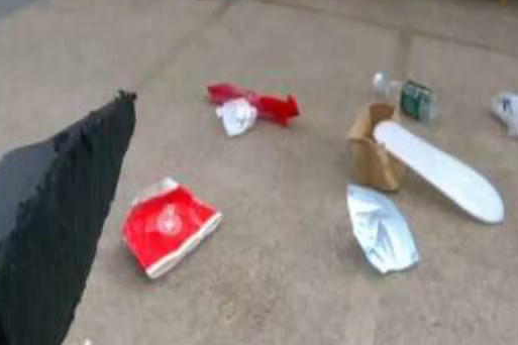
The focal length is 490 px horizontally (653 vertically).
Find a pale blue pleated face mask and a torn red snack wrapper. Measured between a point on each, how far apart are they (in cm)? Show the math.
Pale blue pleated face mask: at (383, 233), depth ≈ 81.8 cm
Torn red snack wrapper: at (167, 223), depth ≈ 77.9 cm
Difference in the image plane ≈ 35.1 cm
Depth difference = 81.8 − 77.9 = 3.9 cm
Distance = √(difference in the image plane² + depth difference²) = √(35.1² + 3.9²) = 35.3 cm
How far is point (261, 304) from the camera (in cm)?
71.4
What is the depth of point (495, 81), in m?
1.424
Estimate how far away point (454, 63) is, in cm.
150.1
